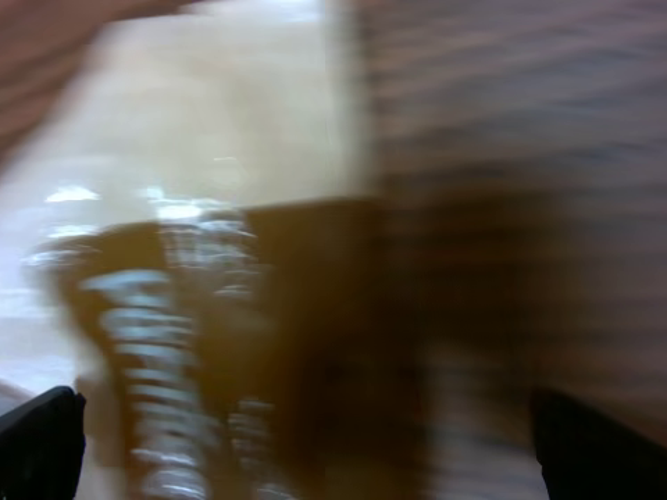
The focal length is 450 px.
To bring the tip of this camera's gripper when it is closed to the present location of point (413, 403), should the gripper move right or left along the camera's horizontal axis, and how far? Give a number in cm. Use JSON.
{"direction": "right", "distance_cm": 2.2}

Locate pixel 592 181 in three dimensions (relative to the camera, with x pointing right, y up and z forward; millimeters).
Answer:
(52, 14, 92)

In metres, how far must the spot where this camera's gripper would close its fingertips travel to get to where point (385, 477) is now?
0.030

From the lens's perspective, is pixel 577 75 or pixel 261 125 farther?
pixel 261 125

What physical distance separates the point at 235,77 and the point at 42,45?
6.7 centimetres

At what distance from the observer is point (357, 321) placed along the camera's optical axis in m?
0.109

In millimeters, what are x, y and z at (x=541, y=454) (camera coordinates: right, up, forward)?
(43, -43, 94)

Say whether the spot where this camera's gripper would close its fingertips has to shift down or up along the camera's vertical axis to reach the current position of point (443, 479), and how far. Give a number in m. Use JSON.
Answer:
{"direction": "down", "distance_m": 0.019}

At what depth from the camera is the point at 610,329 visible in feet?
0.305

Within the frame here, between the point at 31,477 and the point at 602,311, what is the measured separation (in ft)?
0.370

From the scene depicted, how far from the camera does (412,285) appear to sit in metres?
0.104

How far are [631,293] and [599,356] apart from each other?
0.56 inches

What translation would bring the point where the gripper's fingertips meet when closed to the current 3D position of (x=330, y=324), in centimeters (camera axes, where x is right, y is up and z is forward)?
(0.2, 1.6, 1.6)

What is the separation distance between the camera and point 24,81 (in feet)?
0.439

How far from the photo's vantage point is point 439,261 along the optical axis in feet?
0.335

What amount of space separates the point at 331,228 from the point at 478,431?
0.057 m

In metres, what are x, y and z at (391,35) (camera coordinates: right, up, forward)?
(0.013, 0.048, 0.101)

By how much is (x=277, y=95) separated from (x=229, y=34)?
0.81 inches

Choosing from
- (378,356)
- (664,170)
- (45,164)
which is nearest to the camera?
(664,170)

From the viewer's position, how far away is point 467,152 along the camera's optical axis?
3.87 inches

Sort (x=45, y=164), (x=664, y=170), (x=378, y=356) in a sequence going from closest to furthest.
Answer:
(x=664, y=170), (x=378, y=356), (x=45, y=164)

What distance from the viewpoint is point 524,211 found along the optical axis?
0.315ft

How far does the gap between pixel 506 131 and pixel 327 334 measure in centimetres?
6.1

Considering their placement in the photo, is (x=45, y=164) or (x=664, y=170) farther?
(x=45, y=164)

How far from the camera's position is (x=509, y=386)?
100mm

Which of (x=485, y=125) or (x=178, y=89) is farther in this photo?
(x=178, y=89)

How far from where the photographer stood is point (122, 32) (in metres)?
0.122
